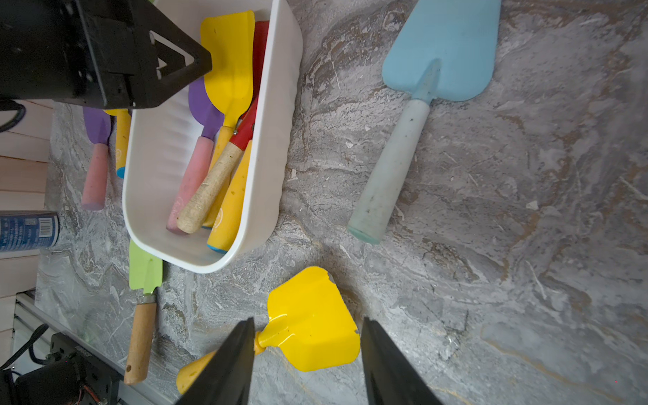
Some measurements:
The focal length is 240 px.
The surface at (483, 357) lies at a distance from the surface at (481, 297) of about 37 millimeters.
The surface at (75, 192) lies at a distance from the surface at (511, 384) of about 629 millimeters.
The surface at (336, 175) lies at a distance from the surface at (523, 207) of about 134 millimeters.
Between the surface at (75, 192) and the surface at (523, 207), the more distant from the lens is the surface at (75, 192).
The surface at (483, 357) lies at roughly 169 millimeters from the camera.
